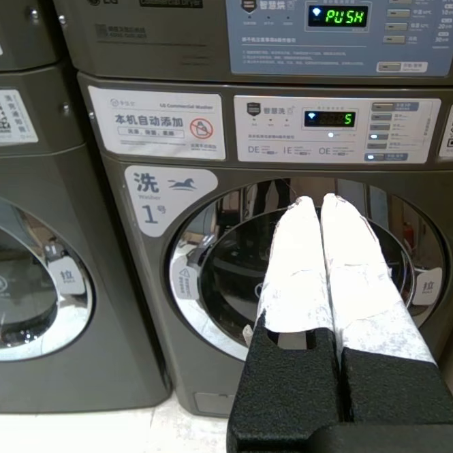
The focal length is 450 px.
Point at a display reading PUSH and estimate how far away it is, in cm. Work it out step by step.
Location: (324, 15)
Endpoints: (308, 16), (366, 16)
Span in the image = 366 − 308 = 58 px
Actual span ≈ 6.9 cm
Distance = focal length × actual span ÷ span in the image = 450 × 6.9 ÷ 58 = 53.5 cm
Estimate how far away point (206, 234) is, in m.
0.773
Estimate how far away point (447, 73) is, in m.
0.569
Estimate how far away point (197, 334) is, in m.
0.959
